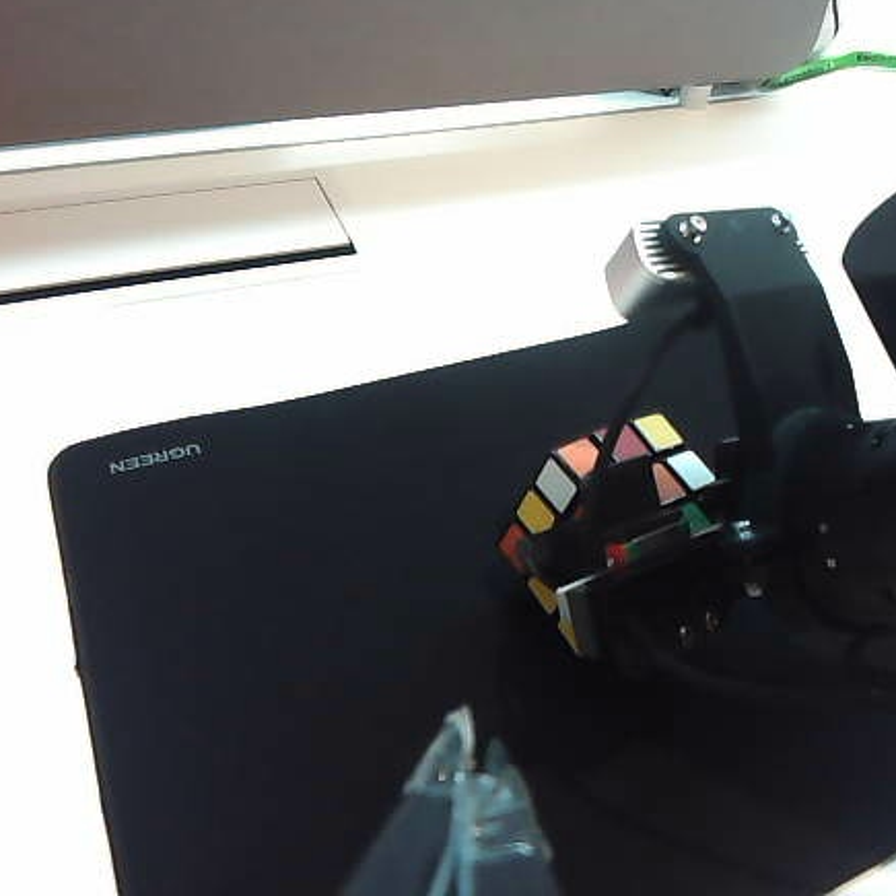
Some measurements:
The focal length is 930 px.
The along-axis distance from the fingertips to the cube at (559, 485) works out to 7.9in.
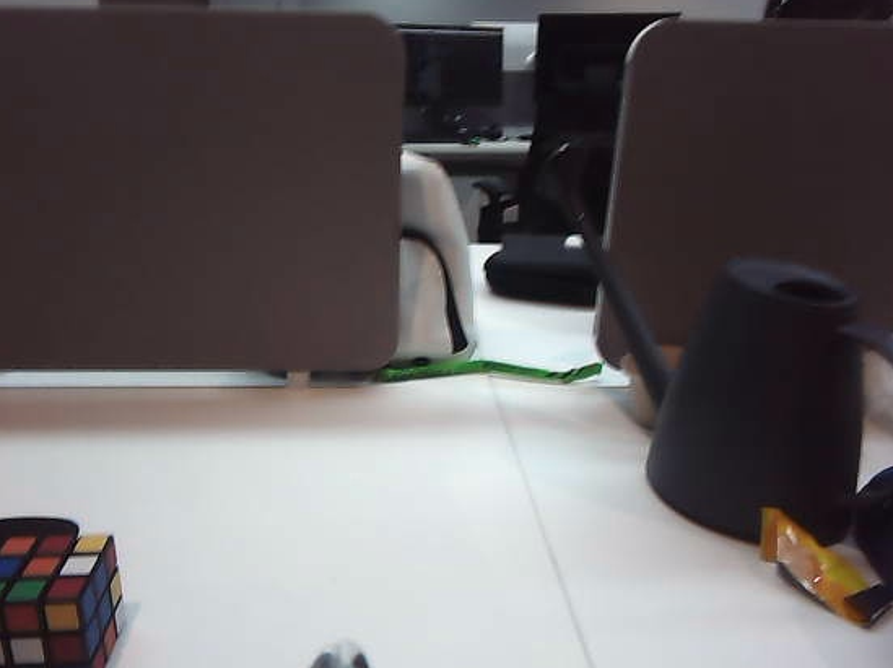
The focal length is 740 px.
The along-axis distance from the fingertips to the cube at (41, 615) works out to 7.1in.
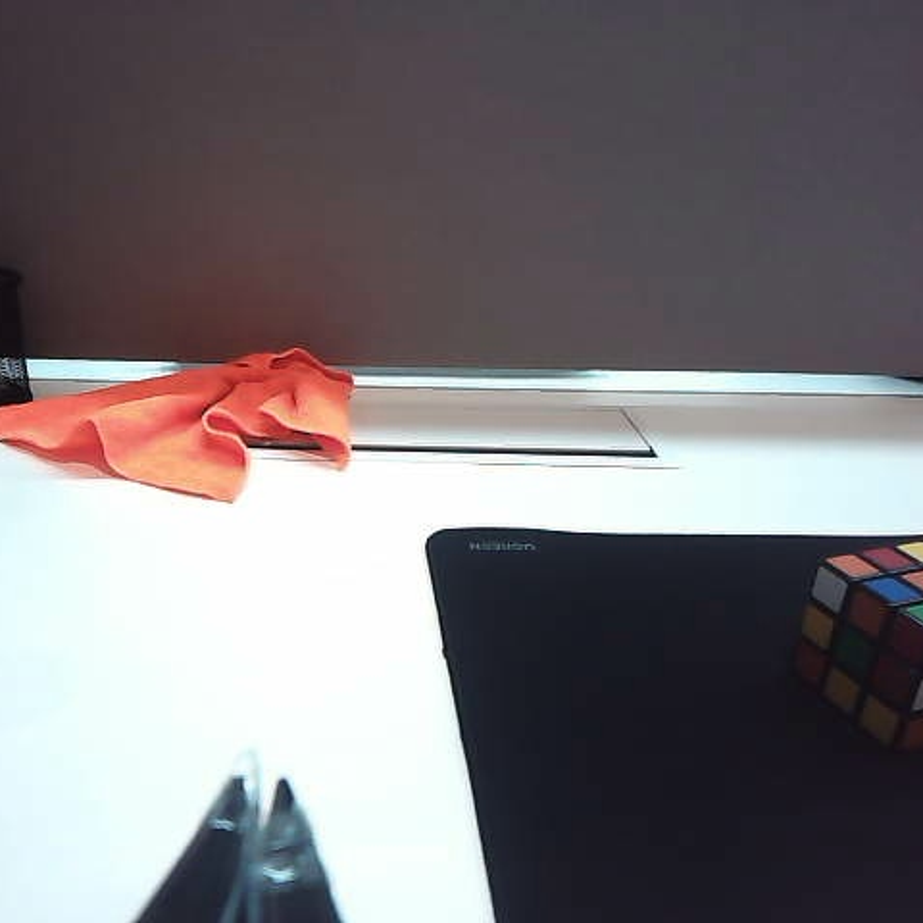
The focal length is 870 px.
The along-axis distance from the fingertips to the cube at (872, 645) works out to 8.1in.
